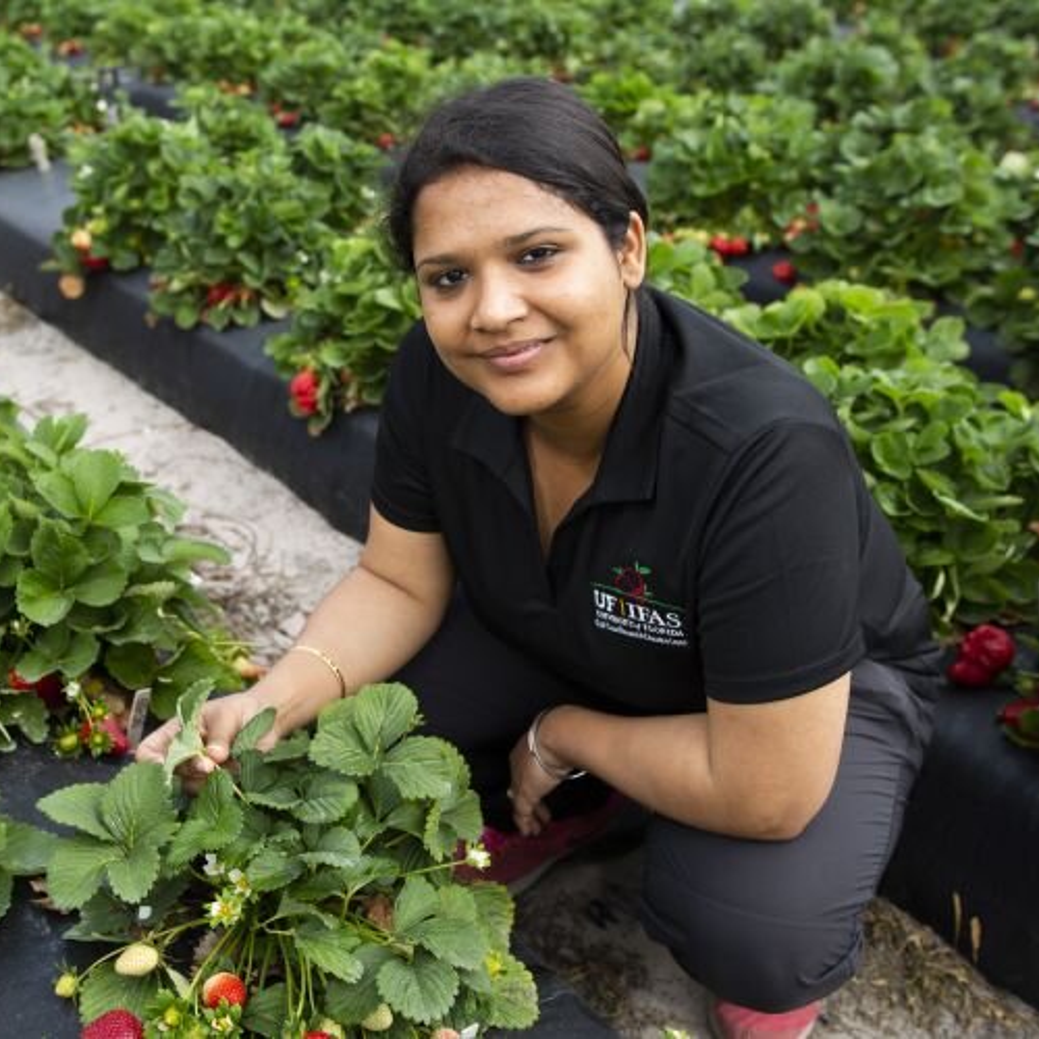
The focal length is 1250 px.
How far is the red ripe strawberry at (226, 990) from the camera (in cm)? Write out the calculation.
Opposite edges: (200, 992), (247, 991)
Actual size: about 6.2 cm
Apparent size = sqrt((247 - 200)^2 + (992 - 991)^2) = 47 px
Depth = focal length * actual size / apparent size = 1250 * 6.2 / 47 = 164.9 cm
